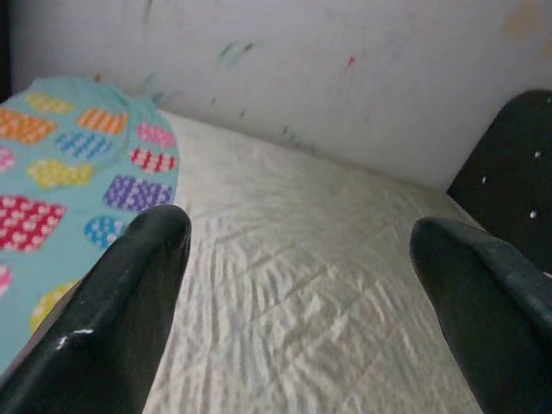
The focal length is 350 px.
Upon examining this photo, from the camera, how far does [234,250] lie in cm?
74.6

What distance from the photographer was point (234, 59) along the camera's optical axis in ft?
4.127

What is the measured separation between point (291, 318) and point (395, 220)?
683 millimetres

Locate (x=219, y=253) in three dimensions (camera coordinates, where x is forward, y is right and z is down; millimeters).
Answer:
(720, -122, 95)

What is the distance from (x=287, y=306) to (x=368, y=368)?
0.578 feet

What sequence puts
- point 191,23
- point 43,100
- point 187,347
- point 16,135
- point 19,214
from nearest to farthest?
1. point 187,347
2. point 19,214
3. point 16,135
4. point 43,100
5. point 191,23

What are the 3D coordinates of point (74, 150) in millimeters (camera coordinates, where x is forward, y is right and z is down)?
(832, -490, -136)

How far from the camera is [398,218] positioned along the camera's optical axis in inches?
47.72

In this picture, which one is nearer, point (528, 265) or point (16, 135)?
point (528, 265)

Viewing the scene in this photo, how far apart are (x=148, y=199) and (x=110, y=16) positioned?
747 millimetres

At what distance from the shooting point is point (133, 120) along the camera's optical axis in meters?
1.066

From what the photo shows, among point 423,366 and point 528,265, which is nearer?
point 528,265

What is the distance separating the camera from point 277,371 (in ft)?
1.754

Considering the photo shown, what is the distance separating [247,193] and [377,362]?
54.4 centimetres

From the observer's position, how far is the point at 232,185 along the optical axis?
98.4cm

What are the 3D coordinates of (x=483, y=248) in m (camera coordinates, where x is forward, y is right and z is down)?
(0.075, 0.044, 0.009)

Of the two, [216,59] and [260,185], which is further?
[216,59]

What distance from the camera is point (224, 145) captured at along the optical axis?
1209 millimetres

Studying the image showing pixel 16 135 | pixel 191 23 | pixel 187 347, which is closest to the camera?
pixel 187 347

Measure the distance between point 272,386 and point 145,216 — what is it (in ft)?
1.633

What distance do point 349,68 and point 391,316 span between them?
3.167 feet

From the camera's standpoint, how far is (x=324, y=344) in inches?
24.10

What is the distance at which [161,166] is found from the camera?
0.929 m
